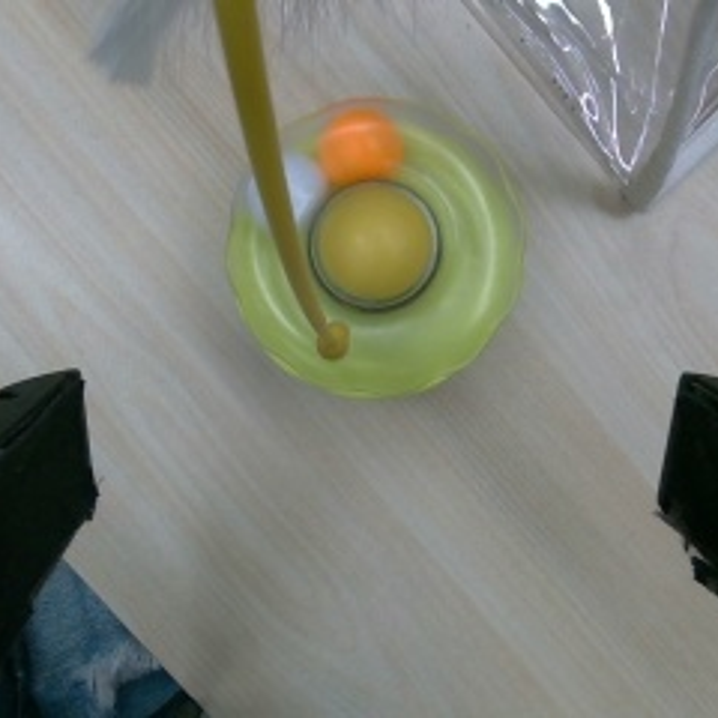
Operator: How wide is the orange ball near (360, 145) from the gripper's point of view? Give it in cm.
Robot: 2.3 centimetres.
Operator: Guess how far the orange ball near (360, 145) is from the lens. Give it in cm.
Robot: 18.1 centimetres.
